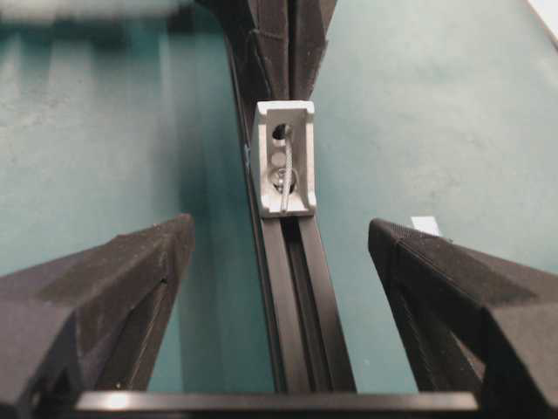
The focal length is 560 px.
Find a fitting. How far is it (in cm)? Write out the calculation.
Position in the image: (301, 157)
Endpoints: (281, 100), (284, 215)
Span in the image = sqrt((284 - 281)^2 + (215 - 100)^2) = 115 px
Physical span: about 3.8 cm
Depth = focal length * physical span / span in the image = 560 * 3.8 / 115 = 18.5 cm
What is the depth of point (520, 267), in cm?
11.0
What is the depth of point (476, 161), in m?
0.27
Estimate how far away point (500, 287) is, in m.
0.10
